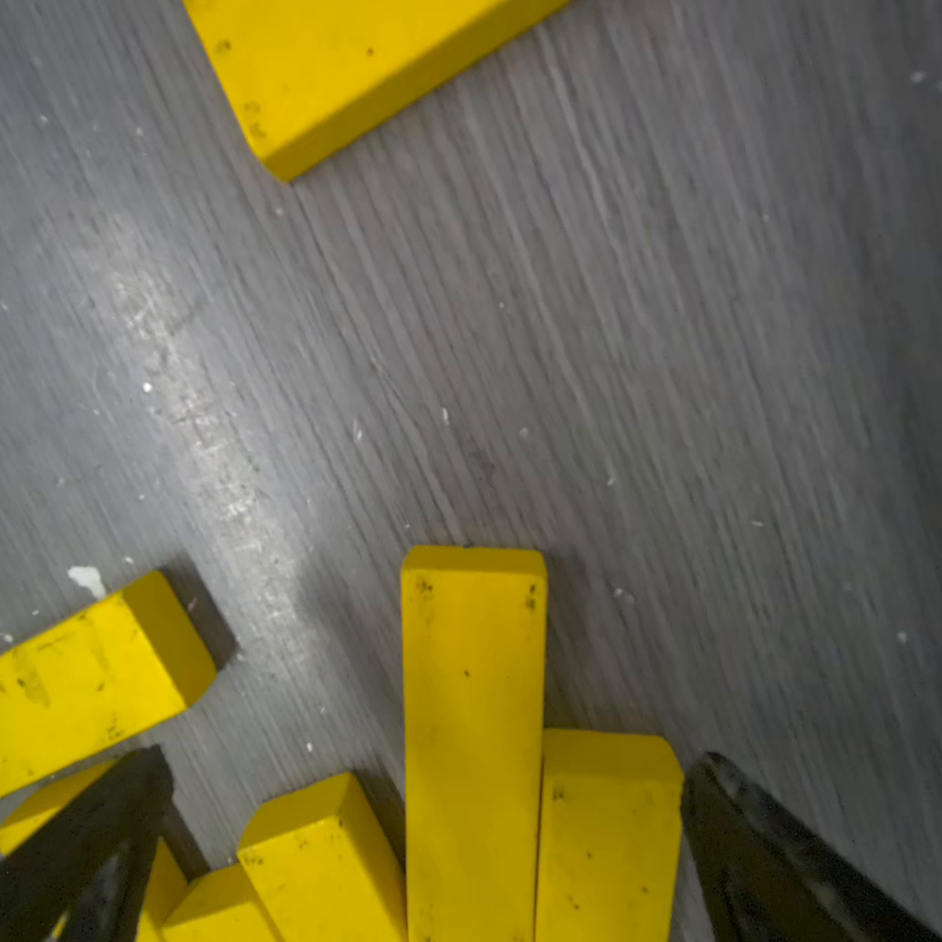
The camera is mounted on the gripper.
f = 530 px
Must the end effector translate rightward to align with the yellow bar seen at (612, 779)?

yep

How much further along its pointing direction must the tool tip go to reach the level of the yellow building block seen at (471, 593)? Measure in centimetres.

approximately 2.2 centimetres

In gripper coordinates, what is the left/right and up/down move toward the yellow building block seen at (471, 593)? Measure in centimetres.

0.4 centimetres right and 2.1 centimetres up

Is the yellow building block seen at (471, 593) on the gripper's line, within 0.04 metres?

yep

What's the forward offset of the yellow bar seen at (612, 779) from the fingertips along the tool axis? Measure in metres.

approximately 0.010 metres

